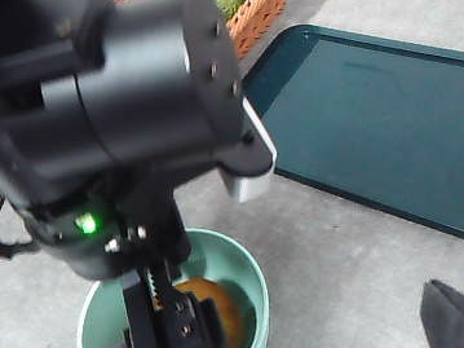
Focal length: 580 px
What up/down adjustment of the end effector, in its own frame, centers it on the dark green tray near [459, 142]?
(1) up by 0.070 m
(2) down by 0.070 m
2
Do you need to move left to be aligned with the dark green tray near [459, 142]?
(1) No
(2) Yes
1
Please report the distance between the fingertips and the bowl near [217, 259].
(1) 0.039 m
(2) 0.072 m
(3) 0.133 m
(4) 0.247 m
4
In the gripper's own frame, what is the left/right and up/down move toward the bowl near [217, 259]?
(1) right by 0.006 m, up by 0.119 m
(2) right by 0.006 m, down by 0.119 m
2
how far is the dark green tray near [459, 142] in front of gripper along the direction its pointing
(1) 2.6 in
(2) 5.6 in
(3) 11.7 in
3
